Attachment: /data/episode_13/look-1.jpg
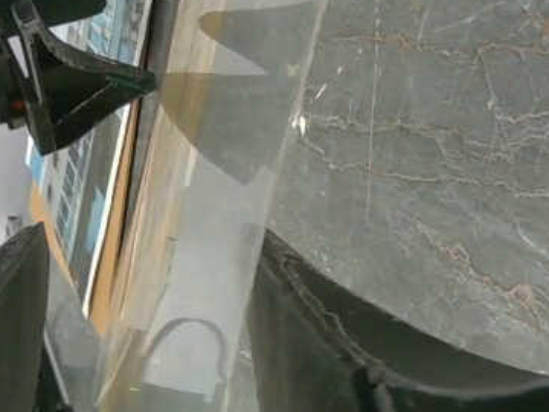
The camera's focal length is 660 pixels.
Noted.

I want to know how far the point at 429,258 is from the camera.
about 219 mm

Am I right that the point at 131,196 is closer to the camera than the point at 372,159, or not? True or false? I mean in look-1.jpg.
false

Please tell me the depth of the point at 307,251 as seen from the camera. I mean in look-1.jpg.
about 272 mm

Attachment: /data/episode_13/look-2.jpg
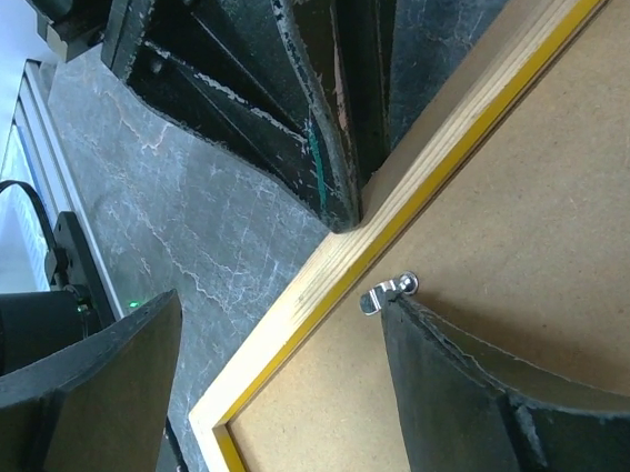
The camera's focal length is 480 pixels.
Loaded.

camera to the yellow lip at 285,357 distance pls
about 189 mm

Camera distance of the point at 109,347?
about 93 mm

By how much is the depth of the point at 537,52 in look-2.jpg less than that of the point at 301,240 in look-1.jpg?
157 mm

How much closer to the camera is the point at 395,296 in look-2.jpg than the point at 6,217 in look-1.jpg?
711 mm

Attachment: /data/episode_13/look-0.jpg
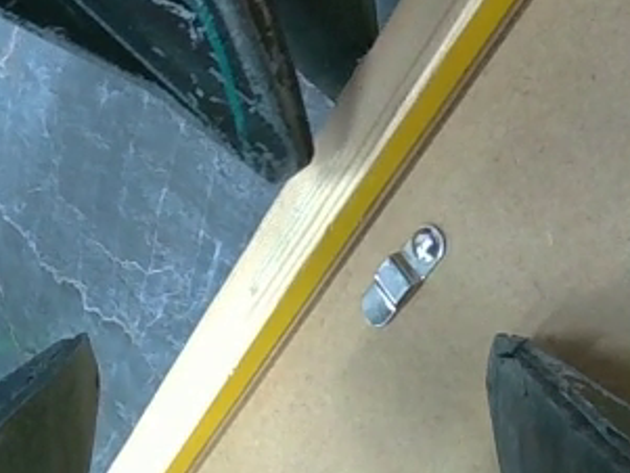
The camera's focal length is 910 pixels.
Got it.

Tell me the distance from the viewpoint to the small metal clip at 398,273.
about 167 mm

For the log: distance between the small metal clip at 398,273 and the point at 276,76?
about 44 mm

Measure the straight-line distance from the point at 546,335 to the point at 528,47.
about 48 mm

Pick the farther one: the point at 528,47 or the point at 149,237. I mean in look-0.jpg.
the point at 149,237

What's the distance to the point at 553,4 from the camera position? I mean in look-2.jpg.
about 122 mm

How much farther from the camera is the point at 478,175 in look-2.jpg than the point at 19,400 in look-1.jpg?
29 mm

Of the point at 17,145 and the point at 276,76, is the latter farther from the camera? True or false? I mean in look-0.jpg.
false

